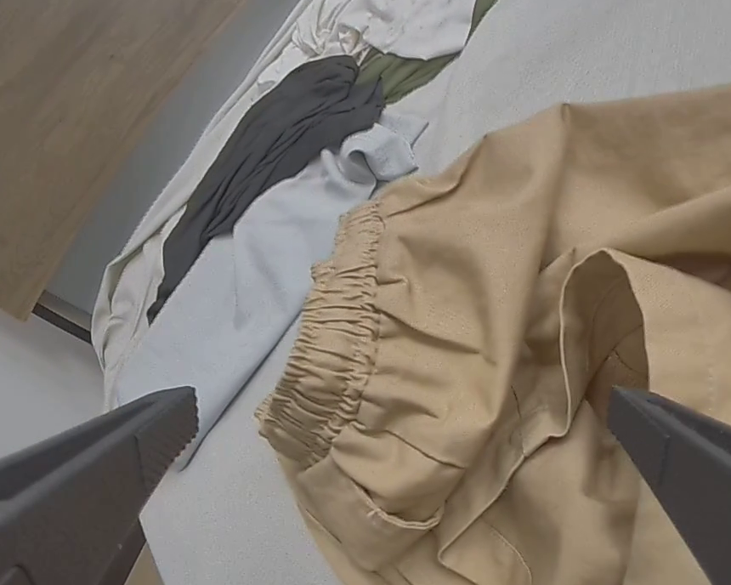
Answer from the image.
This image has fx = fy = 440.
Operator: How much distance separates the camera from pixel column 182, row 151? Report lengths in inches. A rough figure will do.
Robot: 33
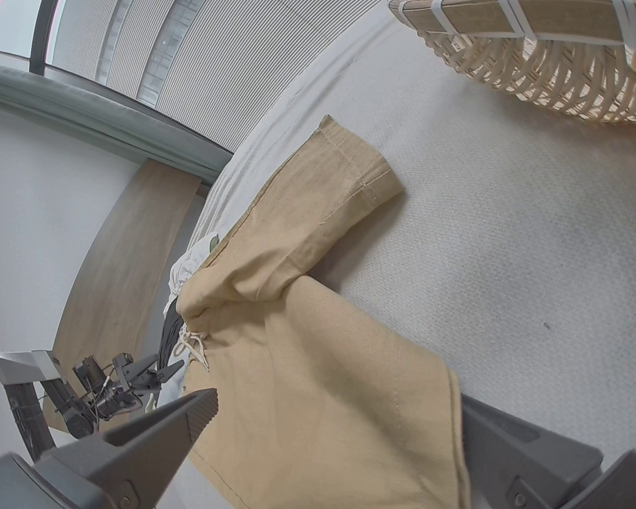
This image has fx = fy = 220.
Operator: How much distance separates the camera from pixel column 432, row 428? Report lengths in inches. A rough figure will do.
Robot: 2
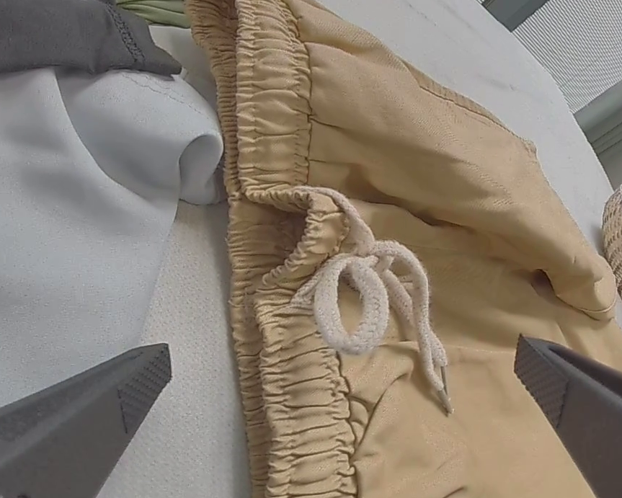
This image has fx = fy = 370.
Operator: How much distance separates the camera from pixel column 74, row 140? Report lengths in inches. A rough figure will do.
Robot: 4
